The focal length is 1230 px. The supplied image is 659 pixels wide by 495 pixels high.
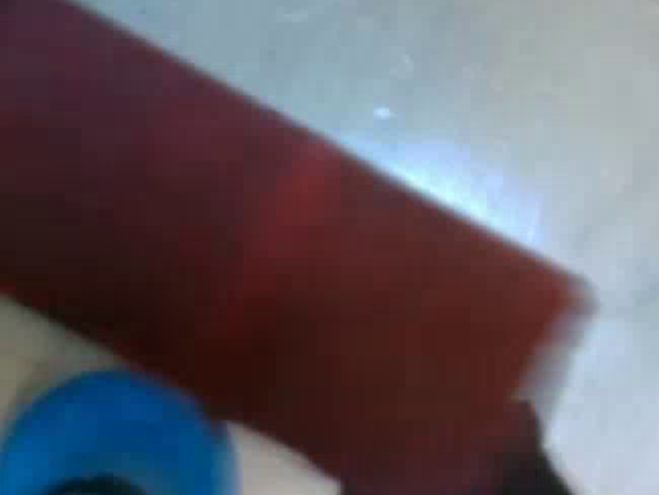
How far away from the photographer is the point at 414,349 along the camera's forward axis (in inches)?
3.36

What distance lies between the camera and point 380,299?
0.279ft

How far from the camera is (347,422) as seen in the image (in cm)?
8.5

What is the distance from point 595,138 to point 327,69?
0.066 meters

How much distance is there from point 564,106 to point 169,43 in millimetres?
93

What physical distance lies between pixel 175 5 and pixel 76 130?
199mm

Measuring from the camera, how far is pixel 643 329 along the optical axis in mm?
288

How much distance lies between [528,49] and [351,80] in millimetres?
43

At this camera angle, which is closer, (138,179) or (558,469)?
(138,179)

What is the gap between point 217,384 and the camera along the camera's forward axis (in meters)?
0.083

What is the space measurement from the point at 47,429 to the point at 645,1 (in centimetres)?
16.8

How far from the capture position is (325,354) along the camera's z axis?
0.084 m

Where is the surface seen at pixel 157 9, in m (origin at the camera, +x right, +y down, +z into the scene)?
(-0.038, -0.053, 0.276)

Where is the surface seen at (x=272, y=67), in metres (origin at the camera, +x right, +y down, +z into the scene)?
(-0.013, -0.041, 0.279)

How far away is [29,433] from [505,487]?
0.179 m

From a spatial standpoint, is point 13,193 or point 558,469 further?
point 558,469

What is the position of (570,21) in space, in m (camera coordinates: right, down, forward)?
(0.057, -0.054, 0.288)

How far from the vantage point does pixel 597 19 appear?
11.39 inches

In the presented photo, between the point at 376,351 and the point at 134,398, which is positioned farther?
the point at 134,398

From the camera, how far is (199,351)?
83mm

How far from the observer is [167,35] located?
277mm
